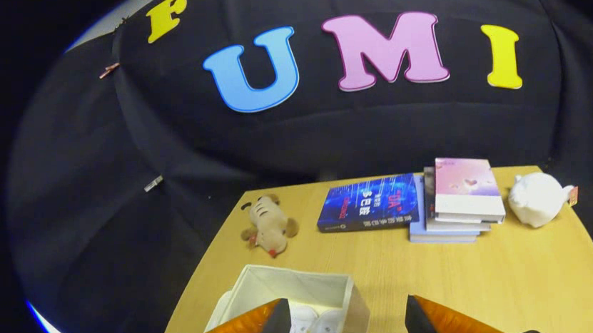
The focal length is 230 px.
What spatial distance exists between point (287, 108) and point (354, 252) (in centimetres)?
56.8

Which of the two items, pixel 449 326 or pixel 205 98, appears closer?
pixel 449 326

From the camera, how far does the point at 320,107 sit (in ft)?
2.486

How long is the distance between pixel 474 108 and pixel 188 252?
1.408 m

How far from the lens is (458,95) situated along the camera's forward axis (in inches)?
23.81

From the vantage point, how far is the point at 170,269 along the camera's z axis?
907 millimetres

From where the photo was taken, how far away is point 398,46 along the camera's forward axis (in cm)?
58.6

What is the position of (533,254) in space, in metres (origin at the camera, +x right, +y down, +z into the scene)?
(0.502, 0.191, 0.270)

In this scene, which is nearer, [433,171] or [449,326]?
[449,326]

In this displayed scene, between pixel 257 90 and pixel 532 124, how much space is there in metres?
1.029

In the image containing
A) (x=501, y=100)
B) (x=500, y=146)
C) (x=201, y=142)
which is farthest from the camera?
(x=201, y=142)

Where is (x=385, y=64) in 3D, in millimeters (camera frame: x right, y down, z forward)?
(246, -377, 627)

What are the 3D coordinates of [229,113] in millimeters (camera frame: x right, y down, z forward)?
(-260, -239, 851)

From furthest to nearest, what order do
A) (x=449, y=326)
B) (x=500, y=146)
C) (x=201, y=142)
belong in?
1. (x=201, y=142)
2. (x=500, y=146)
3. (x=449, y=326)

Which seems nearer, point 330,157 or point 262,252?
point 262,252

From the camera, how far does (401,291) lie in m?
0.356

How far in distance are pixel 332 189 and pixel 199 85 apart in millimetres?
681

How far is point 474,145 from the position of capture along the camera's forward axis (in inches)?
26.11

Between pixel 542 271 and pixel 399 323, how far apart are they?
344mm

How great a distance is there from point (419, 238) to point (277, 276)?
337mm

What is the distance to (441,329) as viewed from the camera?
0.225ft

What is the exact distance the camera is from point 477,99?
58.6cm

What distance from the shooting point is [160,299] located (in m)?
0.791
